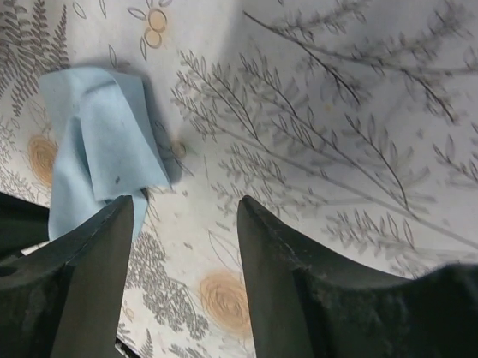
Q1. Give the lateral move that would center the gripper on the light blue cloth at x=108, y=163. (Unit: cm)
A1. 3.8cm left to line up with the light blue cloth.

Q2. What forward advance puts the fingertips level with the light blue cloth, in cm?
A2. The light blue cloth is 3.5cm ahead.

